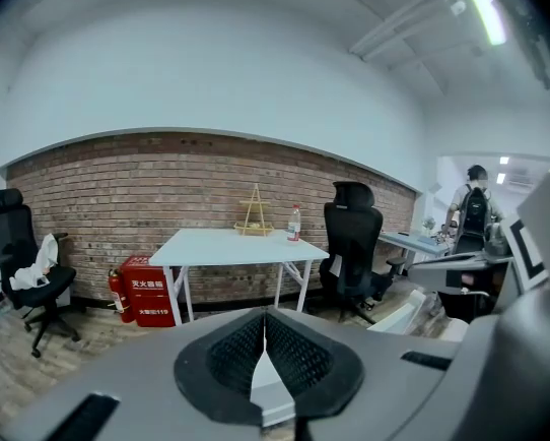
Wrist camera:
Of the spot at pixel 229,171 and the spot at pixel 375,337, the one farther from the camera is the spot at pixel 229,171.
Of the spot at pixel 214,249 and the spot at pixel 142,211, the one farther from the camera is the spot at pixel 142,211.
Of the spot at pixel 126,208 and the spot at pixel 355,148, the one farther from the camera is the spot at pixel 355,148.
Along the camera's viewing axis, the spot at pixel 272,218 is 124.9 cm out.
